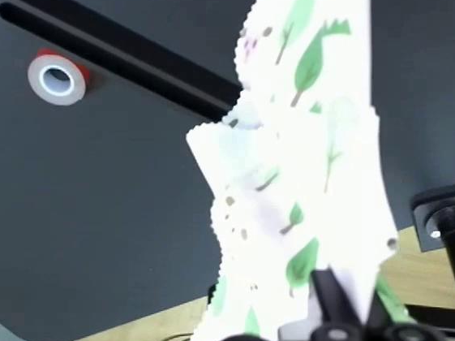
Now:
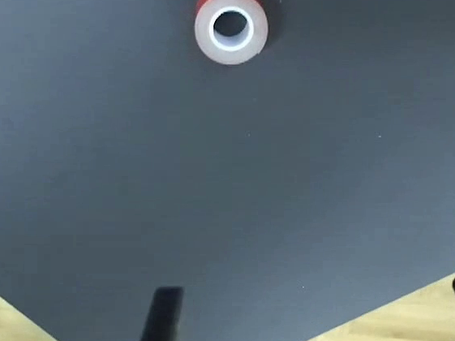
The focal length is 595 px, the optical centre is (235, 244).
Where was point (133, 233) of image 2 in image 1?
[7, 216]
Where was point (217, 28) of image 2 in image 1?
[47, 80]
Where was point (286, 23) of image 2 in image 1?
[108, 77]
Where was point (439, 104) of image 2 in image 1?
hidden
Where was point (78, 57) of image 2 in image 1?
out of view
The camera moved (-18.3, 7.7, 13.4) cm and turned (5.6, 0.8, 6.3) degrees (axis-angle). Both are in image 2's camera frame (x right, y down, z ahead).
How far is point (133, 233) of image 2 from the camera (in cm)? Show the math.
In image 1: (7, 216)
Lens distortion: small
Without the rotation = (7, 216) rotated by (-5.6, -0.8, -6.3) degrees = (-2, 300)
Shift in x = -2 - 133 = -135 px
Pixels from centre = -2 - 235 = -237 px
Depth = (focal length · move right - pixels from centre · move ahead) / shift = (595 · (-18.3) - (-237) · 13.4) / (-135) = (-10888.5 - (-3175.8)) / (-135) = -7712.7 / (-135) = 57.1 cm
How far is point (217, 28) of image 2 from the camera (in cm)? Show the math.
In image 1: (47, 80)
Lens distortion: small
Without the rotation = (47, 80) rotated by (-5.6, -0.8, -6.3) degrees = (28, 162)
Shift in x = 28 - 217 = -189 px
Pixels from centre = 28 - 235 = -207 px
Depth = (focal length · move right - pixels from centre · move ahead) / shift = (595 · (-18.3) - (-207) · 13.4) / (-189) = (-10888.5 - (-2773.8)) / (-189) = -8114.7 / (-189) = 42.9 cm
